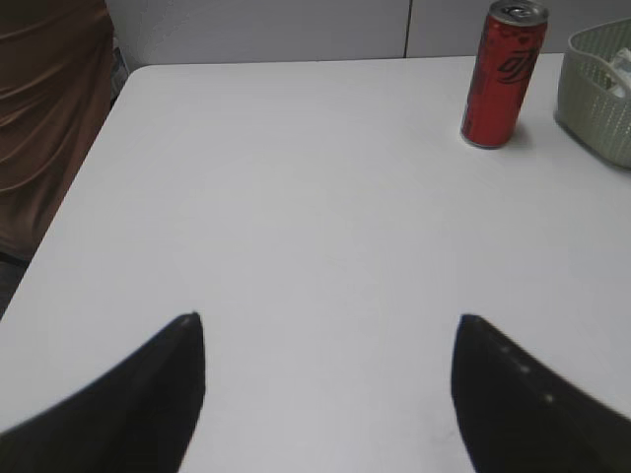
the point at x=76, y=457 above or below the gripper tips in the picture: below
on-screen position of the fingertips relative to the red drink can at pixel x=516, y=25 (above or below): below
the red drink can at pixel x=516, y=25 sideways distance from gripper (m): 0.171 right
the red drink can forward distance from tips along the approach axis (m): 0.368
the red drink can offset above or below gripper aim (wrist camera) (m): 0.085 up
